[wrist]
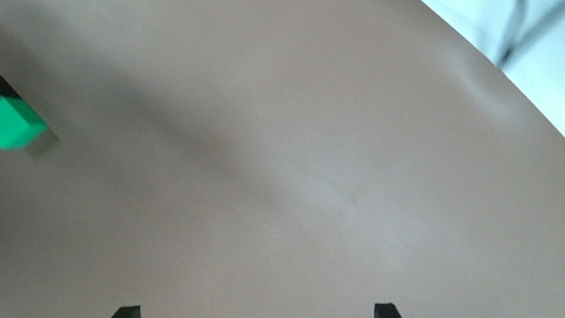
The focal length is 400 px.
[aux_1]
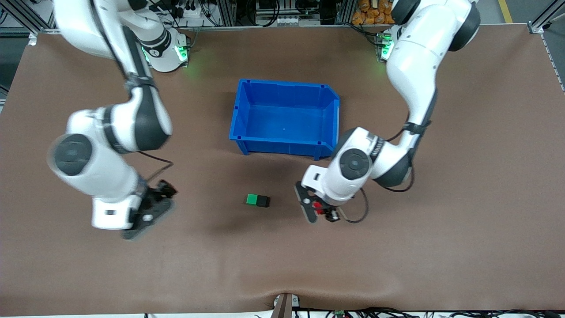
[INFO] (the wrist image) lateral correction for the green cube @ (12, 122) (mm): 236 to the left
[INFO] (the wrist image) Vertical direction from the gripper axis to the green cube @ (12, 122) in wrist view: up
